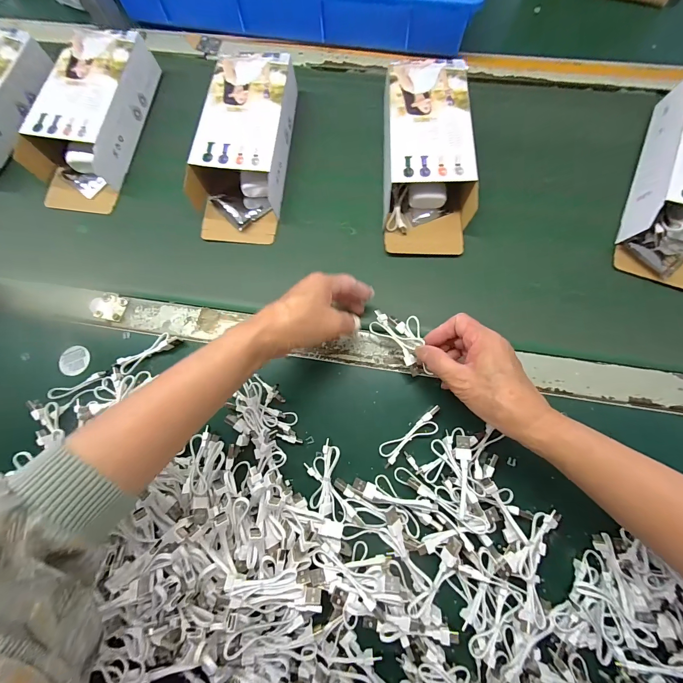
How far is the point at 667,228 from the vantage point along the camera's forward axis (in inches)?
14.75

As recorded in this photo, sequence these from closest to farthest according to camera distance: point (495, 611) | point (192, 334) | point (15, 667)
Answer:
point (15, 667)
point (495, 611)
point (192, 334)

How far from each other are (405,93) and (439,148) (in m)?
0.10

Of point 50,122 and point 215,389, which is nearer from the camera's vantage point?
point 215,389

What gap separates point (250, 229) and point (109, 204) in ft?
0.66

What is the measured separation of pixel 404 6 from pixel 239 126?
0.907 feet

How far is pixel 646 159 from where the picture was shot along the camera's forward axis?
0.41m

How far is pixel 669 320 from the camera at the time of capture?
1.380ft

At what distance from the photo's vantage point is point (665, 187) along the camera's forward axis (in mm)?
360

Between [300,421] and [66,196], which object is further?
[66,196]

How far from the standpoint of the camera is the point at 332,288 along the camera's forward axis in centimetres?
31.0

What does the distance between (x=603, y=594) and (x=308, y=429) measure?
0.976 ft

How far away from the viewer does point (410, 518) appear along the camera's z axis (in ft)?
1.04

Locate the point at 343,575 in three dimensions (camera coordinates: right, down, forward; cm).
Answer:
(0.2, 20.6, 28.7)

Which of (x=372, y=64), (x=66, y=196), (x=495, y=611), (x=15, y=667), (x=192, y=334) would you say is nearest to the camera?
(x=15, y=667)

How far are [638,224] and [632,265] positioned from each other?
0.05m

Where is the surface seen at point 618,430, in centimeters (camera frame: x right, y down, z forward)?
(28.2, 9.1, 33.1)

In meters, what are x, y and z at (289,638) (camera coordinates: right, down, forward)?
(-0.044, 0.253, 0.277)

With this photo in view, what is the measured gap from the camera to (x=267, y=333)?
0.806 ft

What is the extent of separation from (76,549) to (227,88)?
1.640 feet

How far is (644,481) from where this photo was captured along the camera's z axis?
0.721 feet

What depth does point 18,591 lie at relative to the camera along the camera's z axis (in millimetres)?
165
